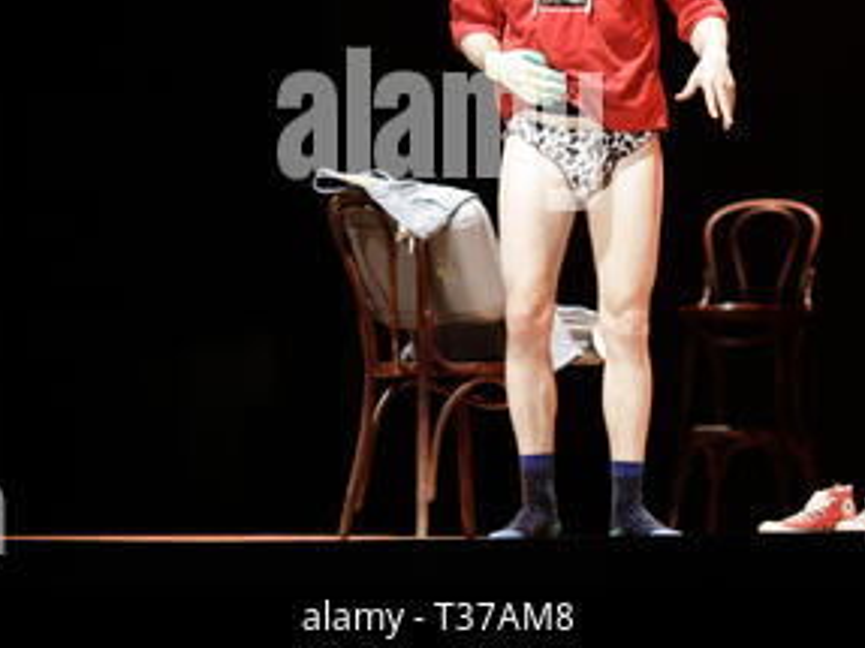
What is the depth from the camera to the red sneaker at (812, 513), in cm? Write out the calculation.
Edges: (757, 531), (856, 502)
Physical span across the view: about 22.4 cm
Span in the image = sqrt((856 - 757)^2 + (531 - 502)^2) = 103 px
Focal length: about 3940 px
Depth = focal length * physical span / span in the image = 3940 * 22.4 / 103 = 856.9 cm
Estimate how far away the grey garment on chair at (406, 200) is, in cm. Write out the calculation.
Edges: (314, 177), (480, 205)
Physical span across the view: about 38.7 cm
Span in the image = sqrt((480 - 314)^2 + (205 - 177)^2) = 168 px
Depth = focal length * physical span / span in the image = 3940 * 38.7 / 168 = 907.6 cm
